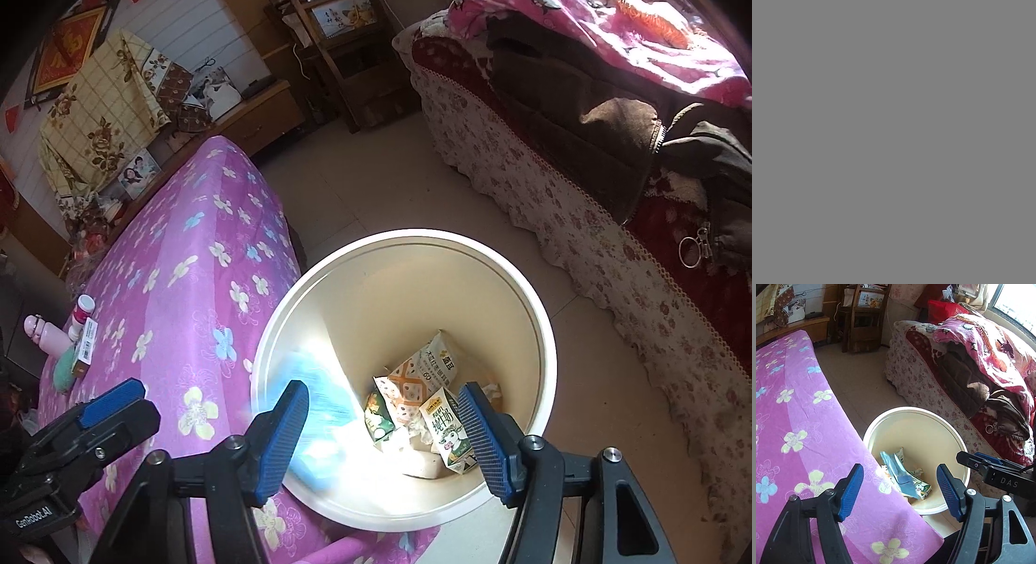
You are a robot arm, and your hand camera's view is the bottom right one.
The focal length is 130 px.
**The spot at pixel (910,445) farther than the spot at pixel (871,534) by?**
roughly 0.351 metres

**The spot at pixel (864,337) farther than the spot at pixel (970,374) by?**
roughly 0.642 metres

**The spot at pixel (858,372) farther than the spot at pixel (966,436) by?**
roughly 0.451 metres

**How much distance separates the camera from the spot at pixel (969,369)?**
roughly 0.452 metres

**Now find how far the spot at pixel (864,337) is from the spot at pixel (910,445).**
roughly 1.197 metres

